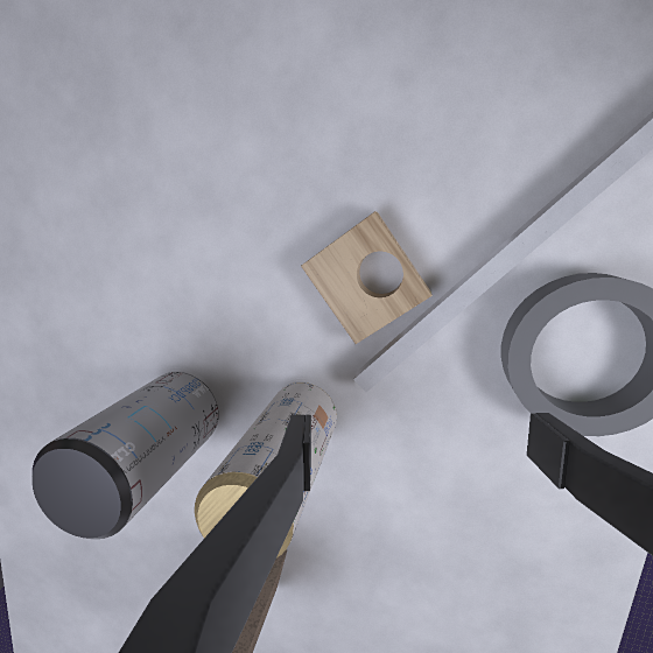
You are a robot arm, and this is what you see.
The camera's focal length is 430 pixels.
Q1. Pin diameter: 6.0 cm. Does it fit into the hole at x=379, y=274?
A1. No.

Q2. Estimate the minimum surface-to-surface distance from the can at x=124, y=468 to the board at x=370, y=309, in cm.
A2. 12.6 cm.

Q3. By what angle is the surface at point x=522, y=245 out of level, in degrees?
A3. 0 deg.

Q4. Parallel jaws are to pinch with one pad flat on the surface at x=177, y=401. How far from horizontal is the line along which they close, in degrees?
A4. 0 deg.

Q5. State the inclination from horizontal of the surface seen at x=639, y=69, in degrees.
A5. 0 deg.

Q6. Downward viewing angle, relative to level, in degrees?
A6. 72 deg.

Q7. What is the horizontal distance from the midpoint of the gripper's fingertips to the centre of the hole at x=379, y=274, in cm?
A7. 4.6 cm.

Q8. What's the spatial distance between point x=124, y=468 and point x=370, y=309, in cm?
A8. 17.9 cm.

